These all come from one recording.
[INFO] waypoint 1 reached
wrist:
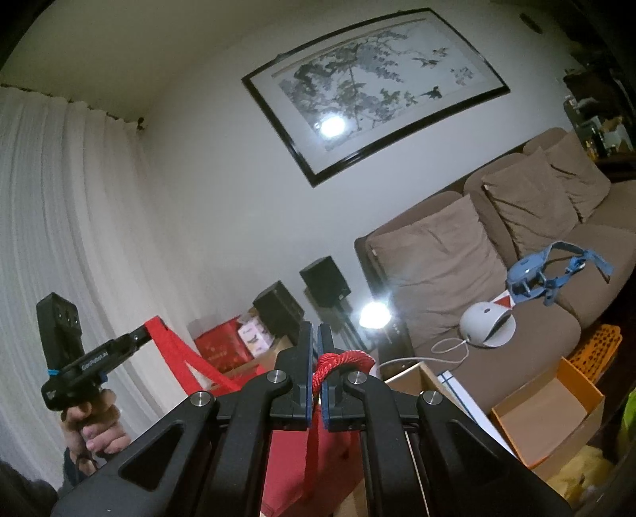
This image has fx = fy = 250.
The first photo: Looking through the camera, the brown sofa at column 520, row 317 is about 0.616 m away.
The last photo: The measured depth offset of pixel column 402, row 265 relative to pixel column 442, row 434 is 0.958 m.
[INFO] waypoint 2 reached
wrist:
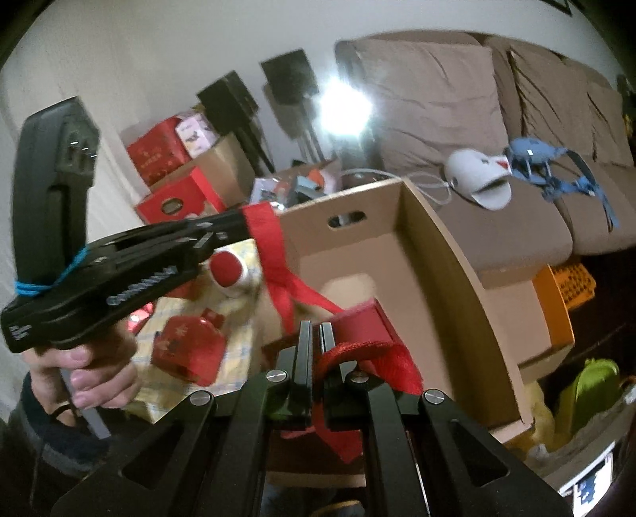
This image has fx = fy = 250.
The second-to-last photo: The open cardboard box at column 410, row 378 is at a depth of 0.502 m.
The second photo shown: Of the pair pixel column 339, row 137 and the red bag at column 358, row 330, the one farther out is pixel column 339, row 137.
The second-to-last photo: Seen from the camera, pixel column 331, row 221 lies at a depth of 1.338 m.
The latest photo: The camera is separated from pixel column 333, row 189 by 0.808 m.
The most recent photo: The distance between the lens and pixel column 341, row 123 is 0.548 m.
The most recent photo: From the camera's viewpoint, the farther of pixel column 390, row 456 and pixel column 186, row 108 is pixel column 186, row 108.
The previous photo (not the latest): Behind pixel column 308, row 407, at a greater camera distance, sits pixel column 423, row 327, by 0.827 m.
